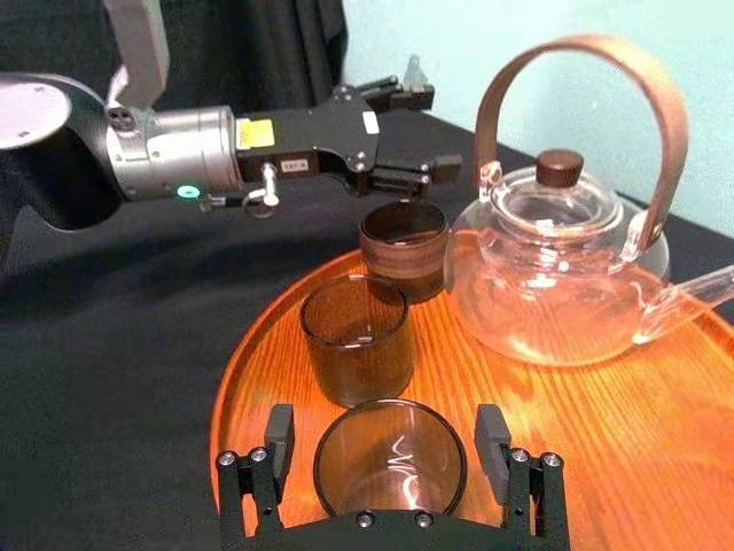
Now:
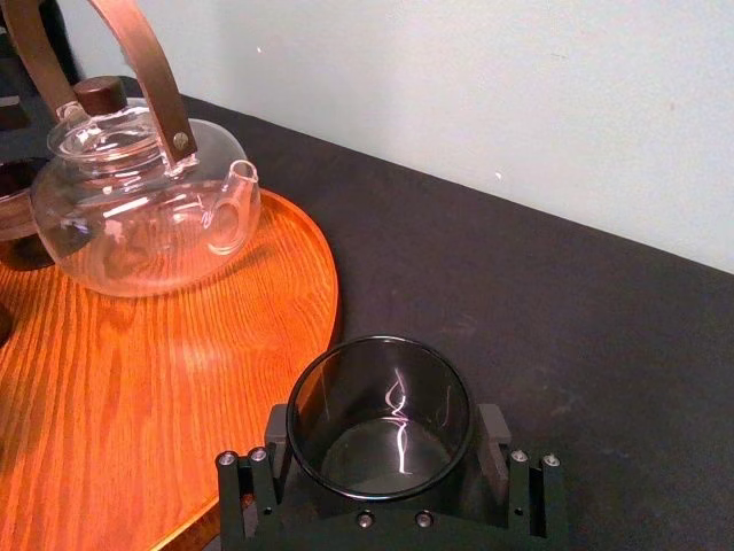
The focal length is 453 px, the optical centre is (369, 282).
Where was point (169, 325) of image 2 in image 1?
[576, 403]
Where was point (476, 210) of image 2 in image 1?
out of view
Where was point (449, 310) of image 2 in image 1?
out of view
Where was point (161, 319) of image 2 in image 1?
[564, 394]
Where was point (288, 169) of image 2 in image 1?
hidden
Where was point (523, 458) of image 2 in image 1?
on the gripper
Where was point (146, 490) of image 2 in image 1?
out of view
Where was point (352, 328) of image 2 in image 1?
out of view
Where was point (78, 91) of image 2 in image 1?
[550, 165]
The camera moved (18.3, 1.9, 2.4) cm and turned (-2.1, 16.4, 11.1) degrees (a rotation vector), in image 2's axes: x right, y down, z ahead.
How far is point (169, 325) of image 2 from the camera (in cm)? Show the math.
Match in image 1: (576, 403)
Lens distortion: small
Corrected for the turn = (576, 403) rotated by (2.1, -16.4, -11.1) degrees = (449, 350)
Parallax in x = 449 - 169 = 280 px
Pixels from centre = 449 - 369 = 80 px
Depth = (focal length * move right - pixels from centre * move ahead) / parallax = (453 * 18.3 - 80 * 2.4) / 280 = (8289.9 - 192) / 280 = 8097.9 / 280 = 28.9 cm
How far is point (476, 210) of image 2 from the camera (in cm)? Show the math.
Match in image 1: out of view, so can't triangulate
Estimated depth ~ 36.8 cm
